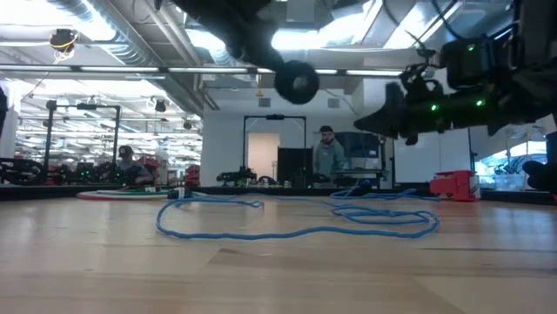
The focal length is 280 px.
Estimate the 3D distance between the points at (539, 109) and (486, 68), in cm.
8.9
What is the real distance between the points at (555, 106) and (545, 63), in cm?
6.6
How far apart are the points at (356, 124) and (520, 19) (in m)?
0.276
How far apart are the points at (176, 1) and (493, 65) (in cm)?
47.0
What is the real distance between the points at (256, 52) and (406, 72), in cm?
25.9
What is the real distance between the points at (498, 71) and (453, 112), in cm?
7.8
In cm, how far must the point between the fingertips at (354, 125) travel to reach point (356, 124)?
0.7
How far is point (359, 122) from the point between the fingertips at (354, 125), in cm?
1.4
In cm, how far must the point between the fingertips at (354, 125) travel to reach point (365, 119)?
2.7
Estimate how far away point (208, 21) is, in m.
0.389
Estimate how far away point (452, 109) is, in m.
0.431
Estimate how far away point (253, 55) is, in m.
0.358
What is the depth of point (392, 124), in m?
0.433
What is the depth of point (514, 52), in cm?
42.4
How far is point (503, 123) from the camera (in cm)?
41.0
